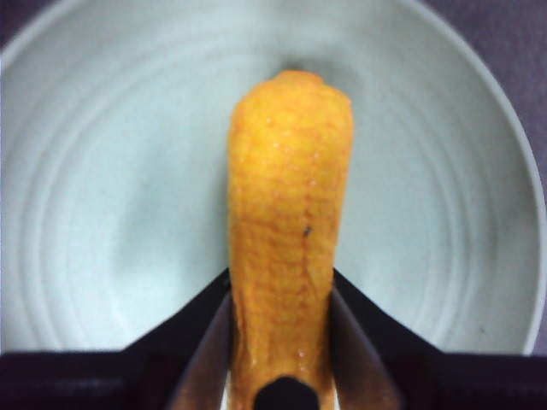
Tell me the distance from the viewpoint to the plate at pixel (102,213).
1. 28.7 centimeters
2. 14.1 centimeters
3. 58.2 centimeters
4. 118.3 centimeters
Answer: 2
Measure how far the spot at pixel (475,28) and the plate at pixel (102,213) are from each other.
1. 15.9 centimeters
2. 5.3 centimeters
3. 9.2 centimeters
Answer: 1
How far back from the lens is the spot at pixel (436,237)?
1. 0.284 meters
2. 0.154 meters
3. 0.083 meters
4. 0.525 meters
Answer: 2
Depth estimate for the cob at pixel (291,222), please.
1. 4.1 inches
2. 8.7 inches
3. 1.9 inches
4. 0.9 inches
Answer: 1
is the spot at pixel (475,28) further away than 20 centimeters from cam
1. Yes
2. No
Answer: 2
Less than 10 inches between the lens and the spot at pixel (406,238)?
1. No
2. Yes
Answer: 2
